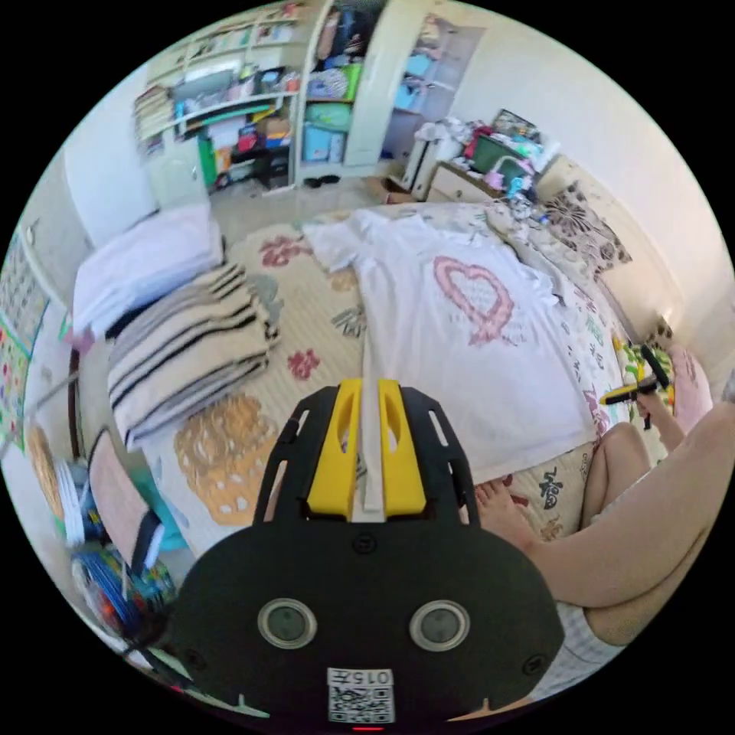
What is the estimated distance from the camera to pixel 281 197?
1.320m

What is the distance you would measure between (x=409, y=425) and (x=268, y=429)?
10.41 inches

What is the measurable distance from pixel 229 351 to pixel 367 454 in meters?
0.250

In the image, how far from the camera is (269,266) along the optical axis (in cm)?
39.9

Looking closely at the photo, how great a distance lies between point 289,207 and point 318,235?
1.299m

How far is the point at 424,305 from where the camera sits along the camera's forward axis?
1.385 feet

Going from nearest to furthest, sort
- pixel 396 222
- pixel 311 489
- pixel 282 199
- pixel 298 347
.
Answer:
pixel 311 489
pixel 298 347
pixel 396 222
pixel 282 199

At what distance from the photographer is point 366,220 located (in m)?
0.531

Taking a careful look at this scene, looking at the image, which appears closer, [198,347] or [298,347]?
[198,347]

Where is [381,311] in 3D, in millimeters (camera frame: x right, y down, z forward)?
(23, -116, 389)

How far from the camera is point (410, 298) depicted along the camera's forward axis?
422 mm

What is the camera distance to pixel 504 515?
28.5 centimetres

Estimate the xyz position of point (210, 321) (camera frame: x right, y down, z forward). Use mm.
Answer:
(-237, -79, 261)

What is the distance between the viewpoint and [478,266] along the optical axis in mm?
537

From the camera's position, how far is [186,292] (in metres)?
0.250

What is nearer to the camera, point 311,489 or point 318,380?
point 311,489

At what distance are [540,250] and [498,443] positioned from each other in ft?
3.597

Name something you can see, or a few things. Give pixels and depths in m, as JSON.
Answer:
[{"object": "white t-shirt", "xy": [459, 344], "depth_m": 0.400}]
